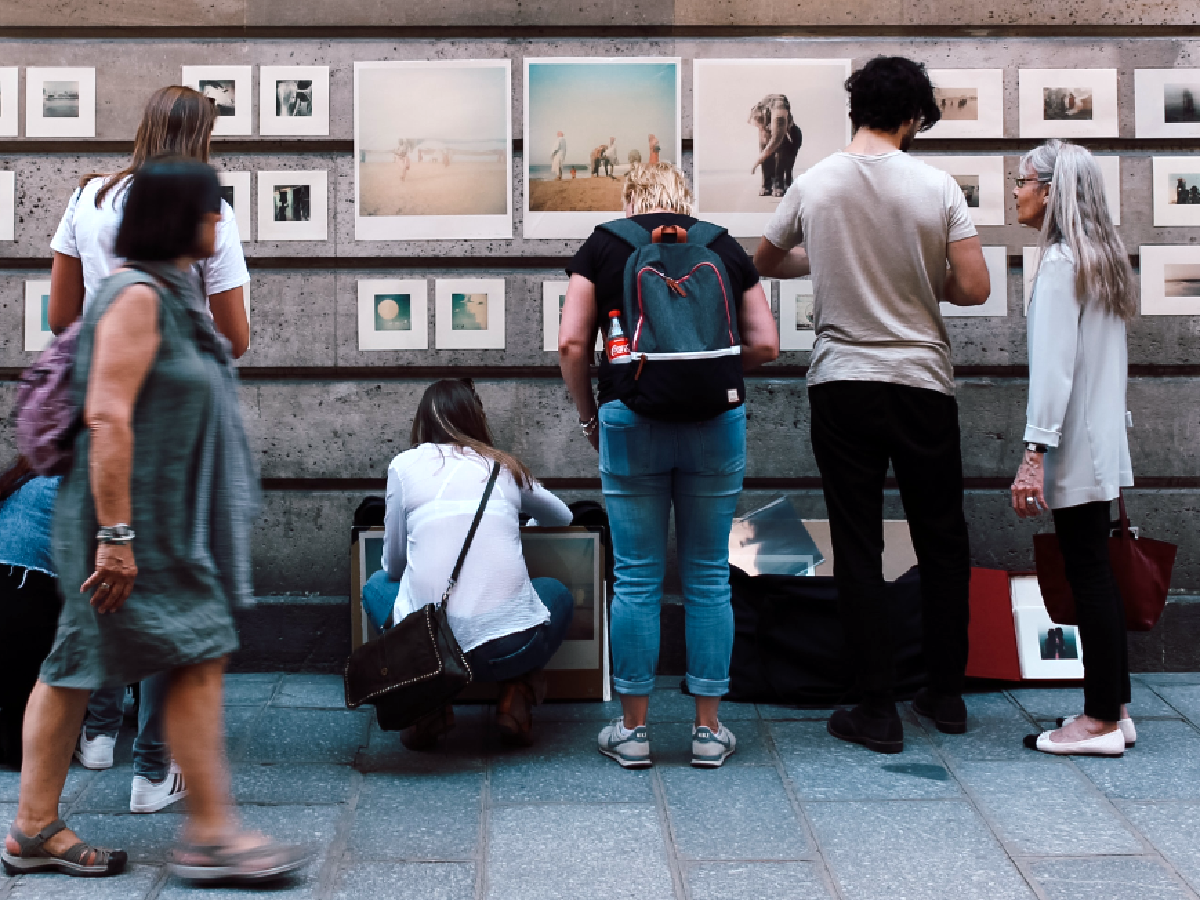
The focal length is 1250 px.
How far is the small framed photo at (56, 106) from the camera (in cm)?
510.9
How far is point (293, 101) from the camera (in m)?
5.117
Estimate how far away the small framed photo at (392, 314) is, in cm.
512.5
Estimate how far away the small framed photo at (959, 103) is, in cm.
510.9
